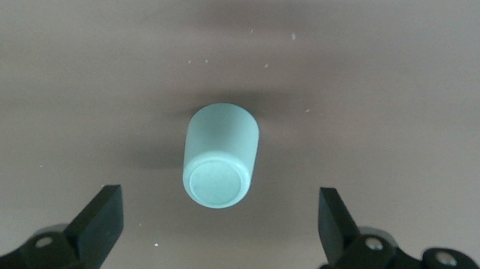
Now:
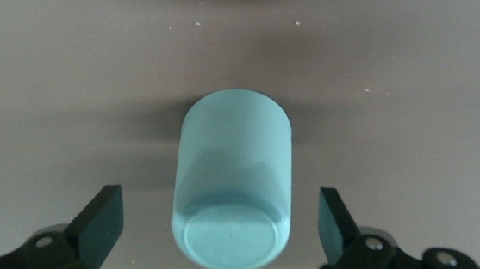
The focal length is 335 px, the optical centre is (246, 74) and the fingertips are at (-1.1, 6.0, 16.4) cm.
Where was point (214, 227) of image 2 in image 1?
[207, 176]
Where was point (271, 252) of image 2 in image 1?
[238, 194]
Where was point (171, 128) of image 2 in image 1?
[181, 125]
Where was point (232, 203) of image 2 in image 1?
[218, 162]
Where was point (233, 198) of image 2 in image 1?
[219, 160]
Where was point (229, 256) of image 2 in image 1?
[214, 196]
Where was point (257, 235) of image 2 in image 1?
[231, 184]
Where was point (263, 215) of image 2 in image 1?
[235, 171]
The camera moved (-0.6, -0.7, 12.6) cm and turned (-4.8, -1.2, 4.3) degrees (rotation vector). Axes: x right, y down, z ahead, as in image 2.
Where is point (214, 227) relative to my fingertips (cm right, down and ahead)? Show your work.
Same point in image 1: (207, 176)
Lens distortion: small
Corrected for the turn = (207, 176) rotated by (4.8, 1.2, -4.3) degrees = (221, 148)
Parallax in y = 148 − 227 = -79 px
Pixels from centre = 148 − 74 = 74 px
Depth = (focal length × move down − pixels from centre × move ahead) / parallax = (335 × (-0.7) − 74 × 12.6) / (-79) = (-234.5 − 932.4) / (-79) = -1166.9 / (-79) = 14.8 cm
Right of the camera = (x − centre x) × depth / focal length = (214 − 246) × 14.8 / 335 = -1.4 cm
Down from the camera = (y − centre y) × depth / focal length = (227 − 74) × 14.8 / 335 = 6.8 cm
Offset = (right, down, depth) − fingertips = (-1.4, 6.8, 14.8) − (-1.1, 6.0, 16.4) = (-0.3, 0.8, -1.6) cm
Between the fingers? yes
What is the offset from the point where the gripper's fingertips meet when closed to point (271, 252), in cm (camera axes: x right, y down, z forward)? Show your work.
Same point in image 1: (238, 194)
Lens distortion: small
Corrected for the turn = (238, 194) rotated by (4.8, 1.2, -4.3) degrees = (253, 163)
Parallax in y = 163 − 252 = -89 px
Pixels from centre = 163 − 74 = 89 px
Depth = (focal length × move down − pixels from centre × move ahead) / parallax = (335 × (-0.7) − 89 × 12.6) / (-89) = (-234.5 − 1121.4) / (-89) = -1355.9 / (-89) = 15.2 cm
Right of the camera = (x − centre x) × depth / focal length = (271 − 246) × 15.2 / 335 = 1.1 cm
Down from the camera = (y − centre y) × depth / focal length = (252 − 74) × 15.2 / 335 = 8.1 cm
Offset = (right, down, depth) − fingertips = (1.1, 8.1, 15.2) − (-1.1, 6.0, 16.4) = (2.2, 2.1, -1.2) cm
Between the fingers? no
